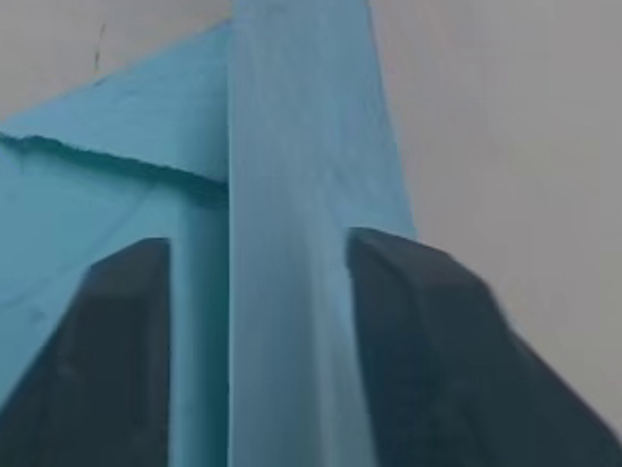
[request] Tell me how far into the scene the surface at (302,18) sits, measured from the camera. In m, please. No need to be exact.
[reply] 0.16 m
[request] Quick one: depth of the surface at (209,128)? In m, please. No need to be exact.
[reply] 0.14 m
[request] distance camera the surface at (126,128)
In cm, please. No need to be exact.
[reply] 13 cm
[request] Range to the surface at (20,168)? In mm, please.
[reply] 123 mm
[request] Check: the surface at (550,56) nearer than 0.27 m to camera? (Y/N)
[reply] Y
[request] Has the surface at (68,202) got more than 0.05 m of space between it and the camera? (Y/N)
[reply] Y
